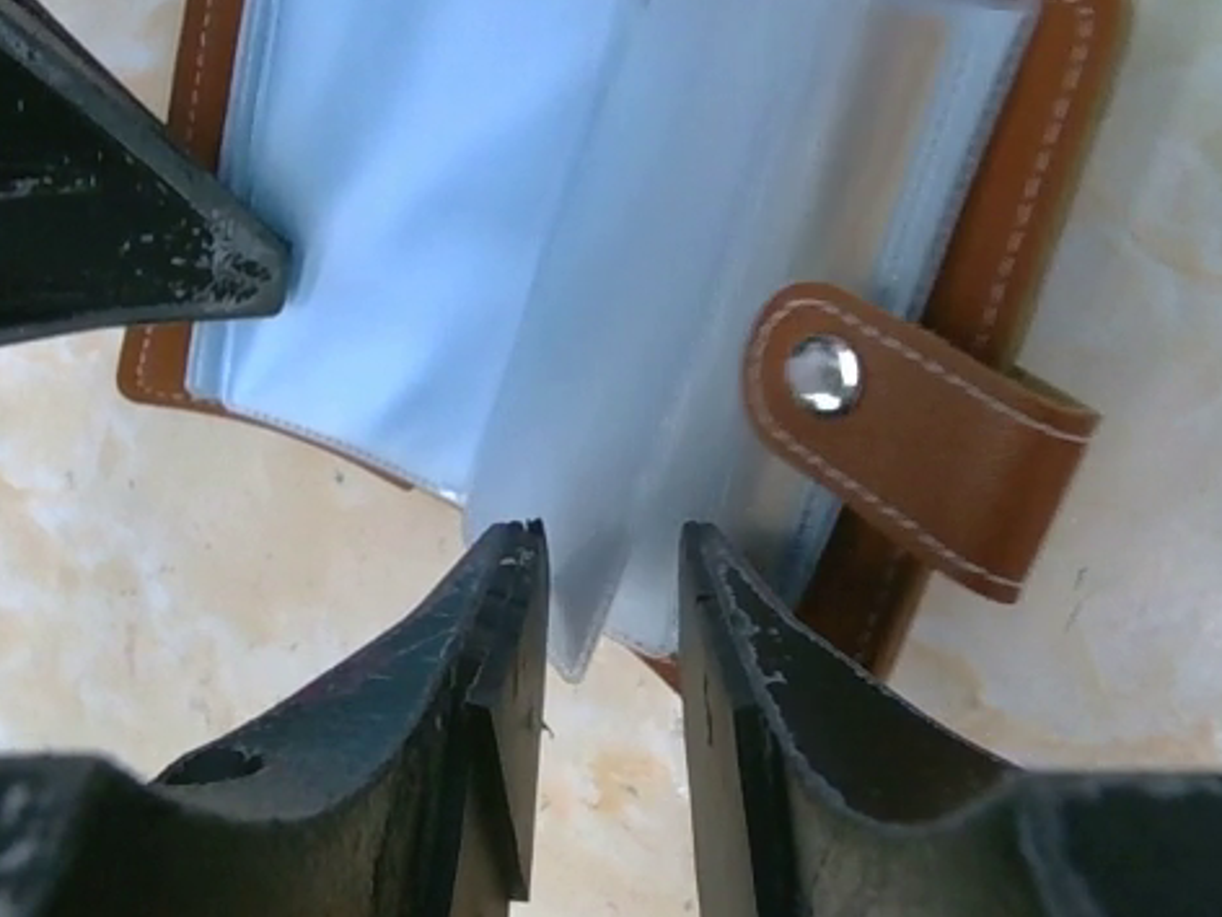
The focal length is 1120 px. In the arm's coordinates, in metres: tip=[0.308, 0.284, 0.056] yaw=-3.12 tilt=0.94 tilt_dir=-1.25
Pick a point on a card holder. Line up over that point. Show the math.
Card holder: pixel (591, 148)
Going straight down, the gripper lands at: (621, 540)
Error right in the picture ≈ -0.012 m
Error up in the picture ≈ 0.058 m
Picture right, in the arm's axes = (cos(yaw), sin(yaw)) = (cos(-3.12), sin(-3.12)) = (-1.000, -0.022)
Picture up, in the arm's axes = (-sin(yaw), cos(yaw)) = (0.022, -1.000)
Move = error right × picture right + error up × picture up = -0.012 × (-1.000, -0.022) + 0.058 × (0.022, -1.000) = (0.013, -0.058) m
New position = tip + move = (0.308, 0.284) + (0.013, -0.058) = (0.321, 0.226) m
Length of the move = √(0.013² + (-0.058)²) = 0.059 m
Lined up to begin with (within 0.02 m)? 0.059 ≥ 0.02, so no
